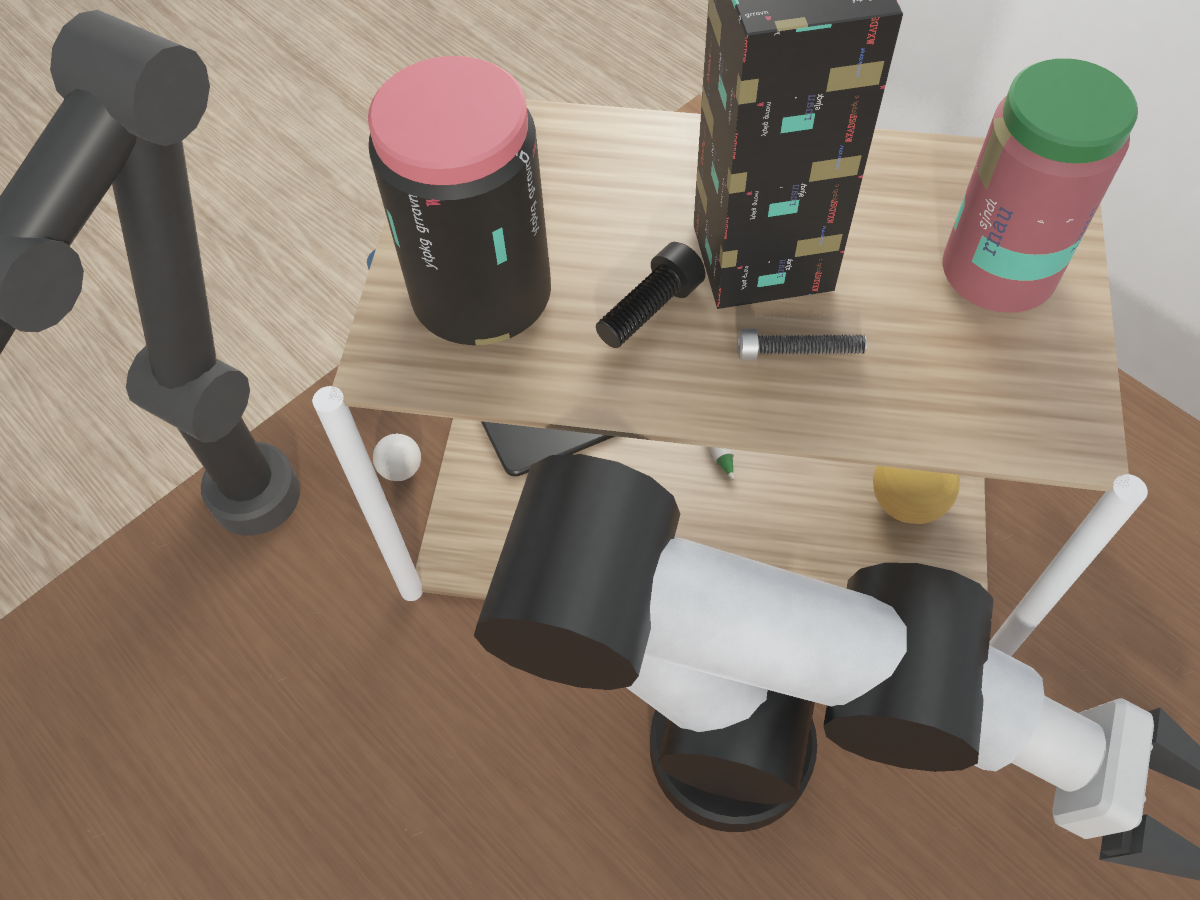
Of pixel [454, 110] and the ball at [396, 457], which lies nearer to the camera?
pixel [454, 110]

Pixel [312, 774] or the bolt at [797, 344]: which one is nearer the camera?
the bolt at [797, 344]

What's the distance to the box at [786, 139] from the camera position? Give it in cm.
roughly 56.0 centimetres

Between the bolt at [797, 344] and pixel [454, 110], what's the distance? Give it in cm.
roughly 23.3 centimetres

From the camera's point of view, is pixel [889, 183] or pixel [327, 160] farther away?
pixel [327, 160]

